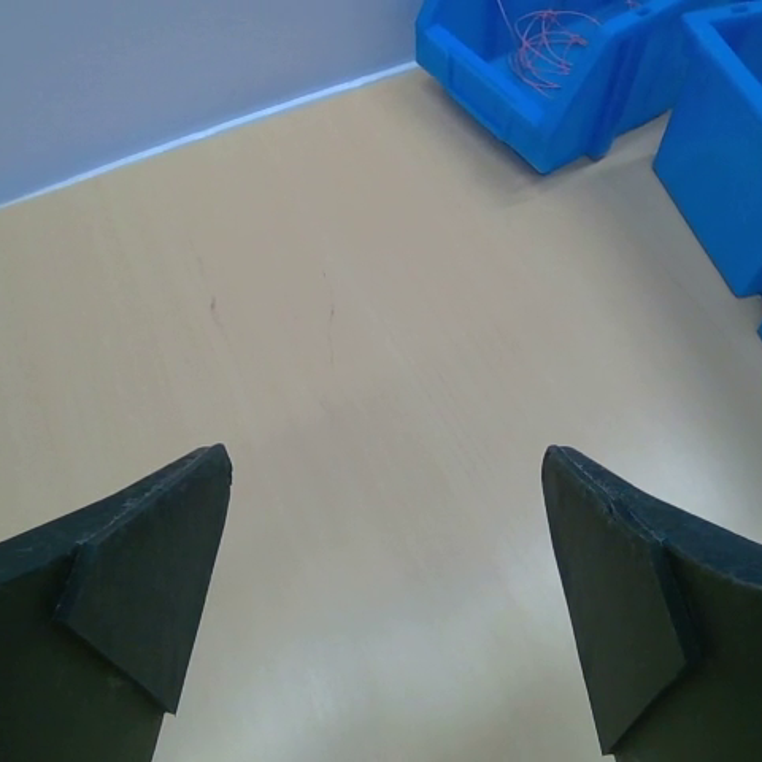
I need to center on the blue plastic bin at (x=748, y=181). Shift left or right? right
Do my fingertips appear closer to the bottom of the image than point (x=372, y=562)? no
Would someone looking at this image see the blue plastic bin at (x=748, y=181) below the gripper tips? no
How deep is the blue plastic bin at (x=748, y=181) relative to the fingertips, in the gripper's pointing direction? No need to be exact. 9 inches
